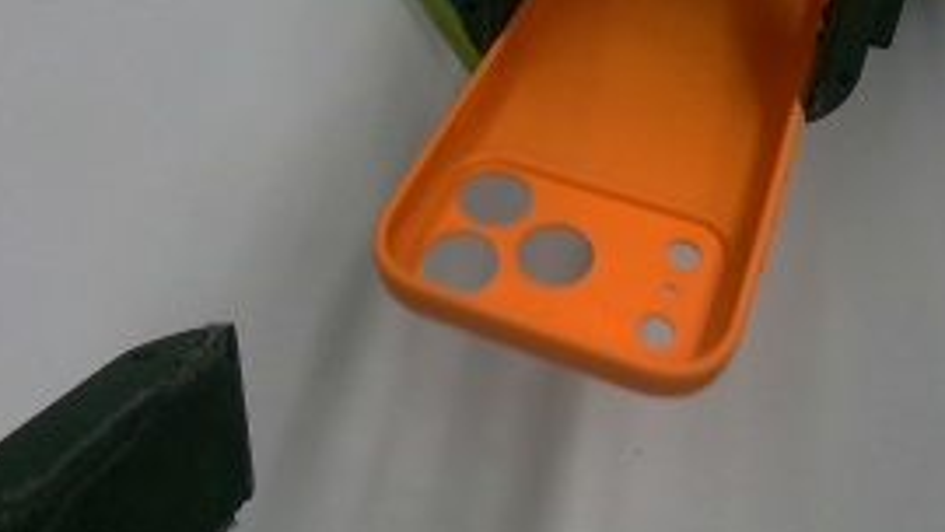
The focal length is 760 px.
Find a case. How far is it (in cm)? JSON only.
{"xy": [621, 145], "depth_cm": 18.0}
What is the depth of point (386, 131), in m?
0.292
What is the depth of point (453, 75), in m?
0.308
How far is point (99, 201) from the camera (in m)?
0.270
